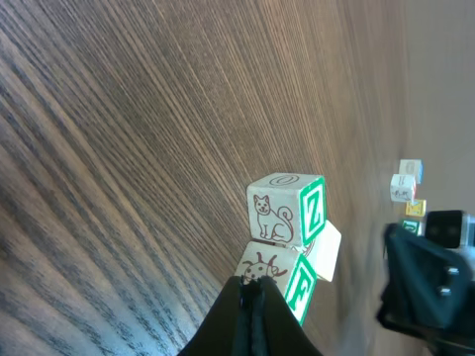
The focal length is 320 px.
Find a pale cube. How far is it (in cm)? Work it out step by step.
Pixel: (404, 181)
Edges: (402, 174), (402, 202)
Span in the image = 202 - 174 = 28 px
True span ~ 4.0 cm
Distance = focal length * true span / span in the image = 320 * 4.0 / 28 = 45.7 cm
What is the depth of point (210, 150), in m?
0.142
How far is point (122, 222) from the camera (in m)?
0.108
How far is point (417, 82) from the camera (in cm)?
52.7
